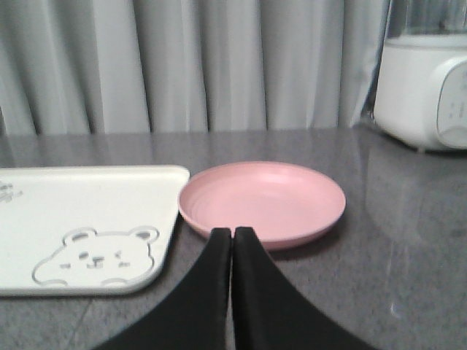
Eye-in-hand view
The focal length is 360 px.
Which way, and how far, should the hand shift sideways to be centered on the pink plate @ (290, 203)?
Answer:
right by 7.4 centimeters
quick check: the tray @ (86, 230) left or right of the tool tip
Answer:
left
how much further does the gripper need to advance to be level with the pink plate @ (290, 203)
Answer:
roughly 30.0 centimeters
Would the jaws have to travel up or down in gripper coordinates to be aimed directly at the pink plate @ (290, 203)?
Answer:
down
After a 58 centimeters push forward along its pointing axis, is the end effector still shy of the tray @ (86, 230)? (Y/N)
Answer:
N
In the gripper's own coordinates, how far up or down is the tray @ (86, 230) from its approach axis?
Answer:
down by 14.8 centimeters
